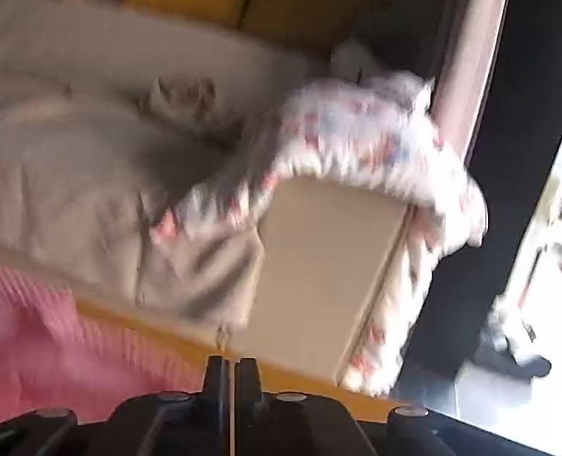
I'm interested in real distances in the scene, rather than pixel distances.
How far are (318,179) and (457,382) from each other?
97.2 centimetres

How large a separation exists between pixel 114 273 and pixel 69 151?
260 mm

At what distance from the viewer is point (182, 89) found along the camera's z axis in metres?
1.354

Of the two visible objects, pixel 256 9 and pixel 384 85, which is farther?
pixel 256 9

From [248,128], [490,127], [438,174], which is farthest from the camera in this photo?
[490,127]

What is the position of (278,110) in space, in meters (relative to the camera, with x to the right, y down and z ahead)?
(-0.003, -0.182, 0.842)

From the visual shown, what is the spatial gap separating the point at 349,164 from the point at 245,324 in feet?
1.097

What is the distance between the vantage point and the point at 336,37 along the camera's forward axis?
1482 millimetres

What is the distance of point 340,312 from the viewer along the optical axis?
0.919 meters

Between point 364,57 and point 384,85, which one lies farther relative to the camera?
point 364,57

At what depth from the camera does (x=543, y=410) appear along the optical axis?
1.524 m

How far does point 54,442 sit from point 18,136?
3.532ft

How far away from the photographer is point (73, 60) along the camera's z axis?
152.4 centimetres

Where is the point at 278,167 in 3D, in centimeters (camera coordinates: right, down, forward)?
(-0.3, -8.9, 80.8)

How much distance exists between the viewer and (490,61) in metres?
1.079

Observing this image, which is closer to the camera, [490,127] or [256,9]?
[490,127]

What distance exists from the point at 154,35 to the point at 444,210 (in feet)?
3.432

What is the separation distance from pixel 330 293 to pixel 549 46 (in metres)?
0.811

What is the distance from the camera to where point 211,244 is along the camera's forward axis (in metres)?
0.906

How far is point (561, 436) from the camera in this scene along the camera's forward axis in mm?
1409

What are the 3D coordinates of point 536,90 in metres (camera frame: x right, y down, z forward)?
(0.613, -0.326, 1.185)

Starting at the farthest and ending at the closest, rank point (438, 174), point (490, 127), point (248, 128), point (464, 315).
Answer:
point (464, 315)
point (490, 127)
point (248, 128)
point (438, 174)

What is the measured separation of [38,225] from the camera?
0.968 meters
